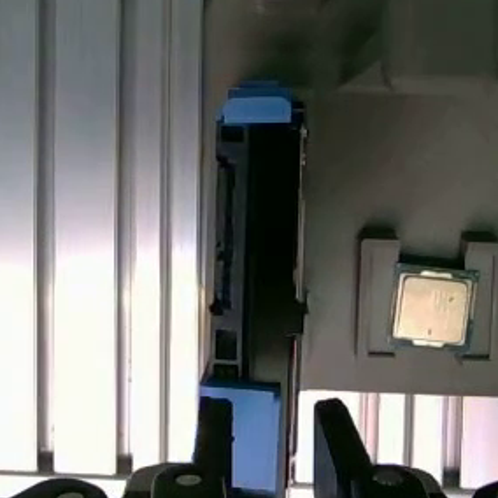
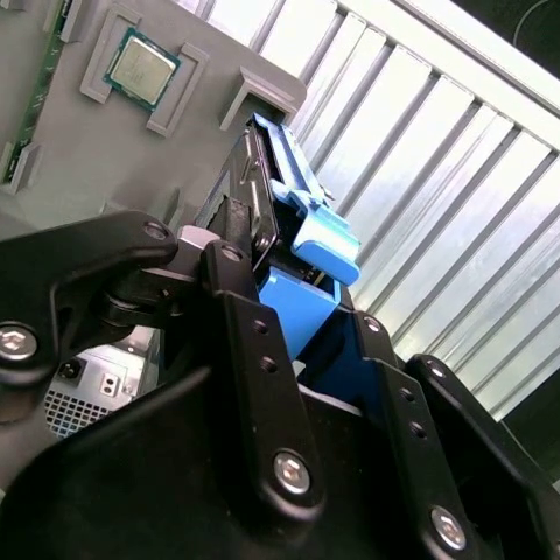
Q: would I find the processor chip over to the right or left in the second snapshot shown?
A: Left.
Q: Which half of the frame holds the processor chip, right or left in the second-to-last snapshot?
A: Right.
